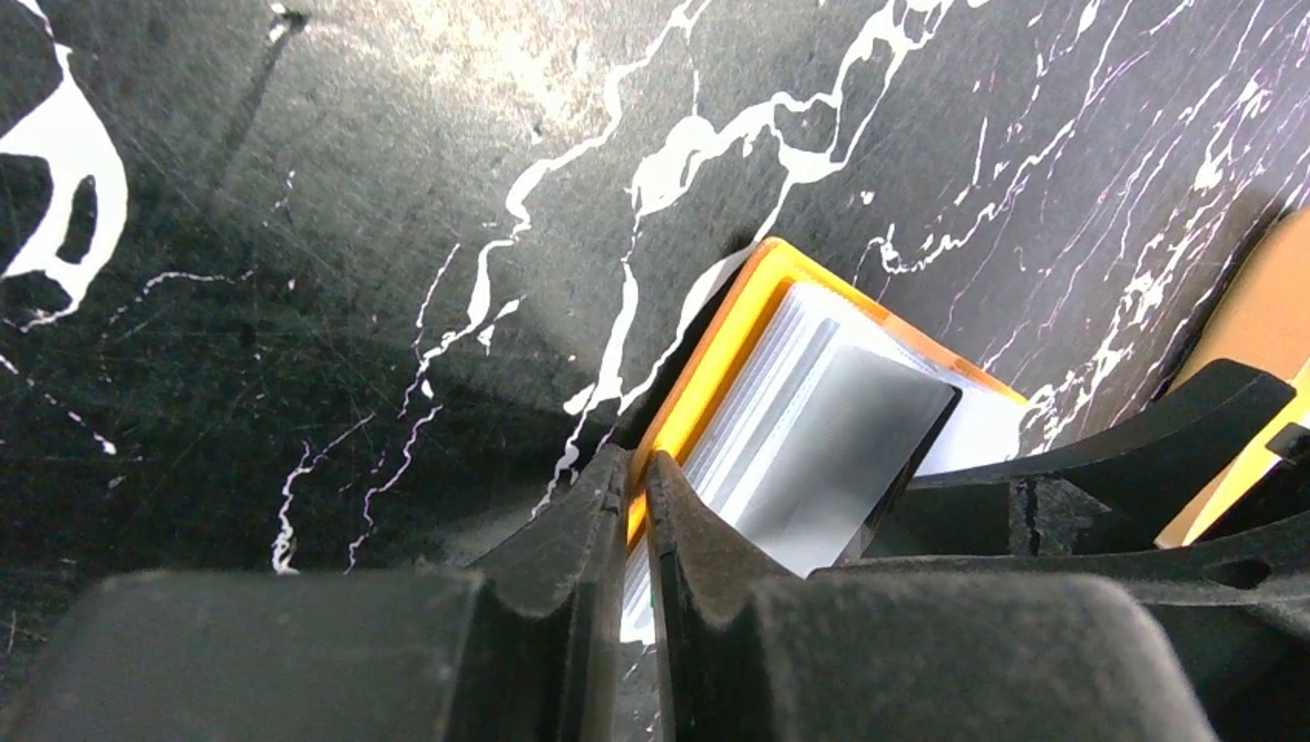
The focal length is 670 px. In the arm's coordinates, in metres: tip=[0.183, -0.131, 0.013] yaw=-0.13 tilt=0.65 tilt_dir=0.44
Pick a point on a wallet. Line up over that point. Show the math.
Wallet: at (740, 317)
Spot straight below the gripper: (632, 456)
Error right in the image ≈ 0.027 m
Error up in the image ≈ 0.029 m
Image right, in the arm's axes = (cos(yaw), sin(yaw)) = (cos(-0.13), sin(-0.13)) = (0.992, -0.130)
Image up, in the arm's axes = (-sin(yaw), cos(yaw)) = (0.130, 0.992)
Move = error right × image right + error up × image up = 0.027 × (0.992, -0.130) + 0.029 × (0.130, 0.992) = (0.031, 0.025) m
New position = tip + move = (0.183, -0.131) + (0.031, 0.025) = (0.214, -0.106) m
Length of the move = √(0.031² + 0.025²) = 0.040 m
Lined up before the move (within 0.02 m)? 0.040 ≥ 0.02, so no
